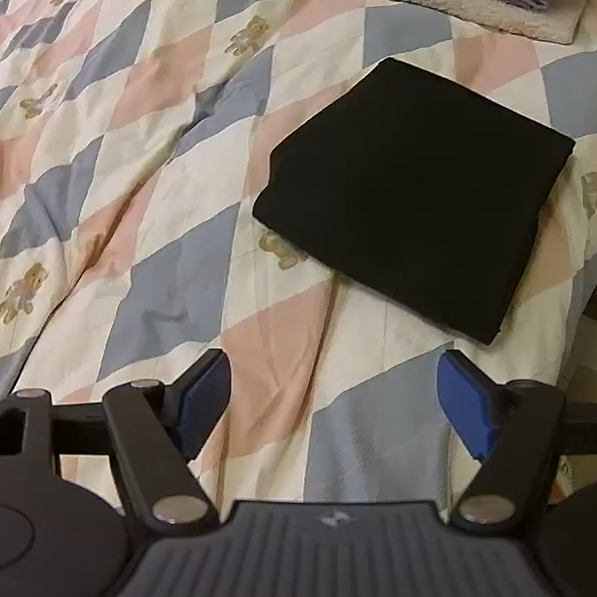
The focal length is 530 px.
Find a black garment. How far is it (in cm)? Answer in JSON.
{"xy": [417, 185], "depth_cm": 48.0}
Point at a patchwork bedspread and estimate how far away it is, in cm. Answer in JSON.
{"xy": [31, 206], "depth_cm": 59.1}
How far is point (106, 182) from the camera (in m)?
0.598
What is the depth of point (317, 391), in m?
0.428
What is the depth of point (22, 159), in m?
0.643
